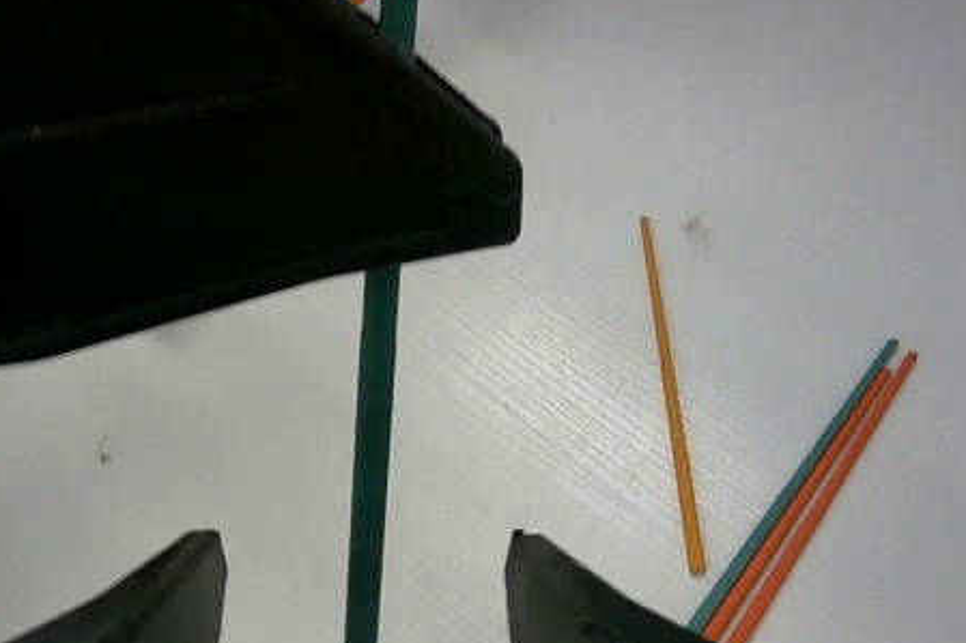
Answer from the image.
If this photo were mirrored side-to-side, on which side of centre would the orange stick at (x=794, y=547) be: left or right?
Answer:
left
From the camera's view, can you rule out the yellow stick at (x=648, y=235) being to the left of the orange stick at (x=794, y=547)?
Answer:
no
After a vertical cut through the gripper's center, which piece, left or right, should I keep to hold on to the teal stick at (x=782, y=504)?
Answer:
right
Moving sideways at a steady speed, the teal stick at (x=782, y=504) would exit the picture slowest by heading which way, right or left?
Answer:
left
